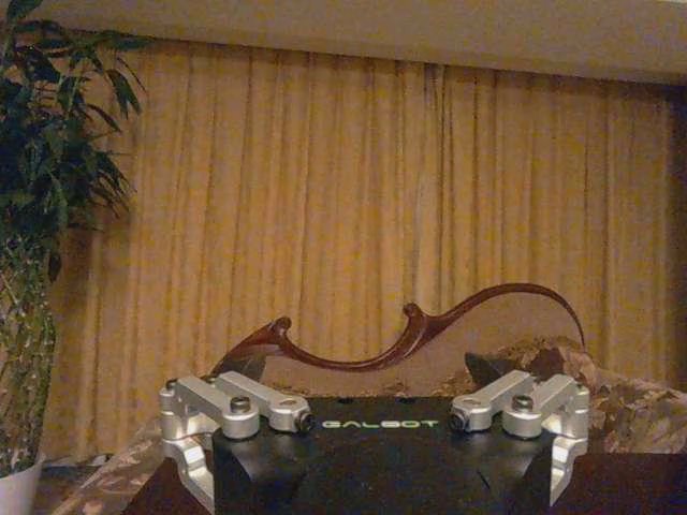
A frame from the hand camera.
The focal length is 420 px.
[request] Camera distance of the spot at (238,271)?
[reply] Depth: 2.32 metres.
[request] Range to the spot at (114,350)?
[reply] 2.22 metres.
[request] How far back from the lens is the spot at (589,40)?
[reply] Roughly 2.07 metres from the viewpoint.
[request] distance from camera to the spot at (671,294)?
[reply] The camera is 2.56 metres from the spot at (671,294).
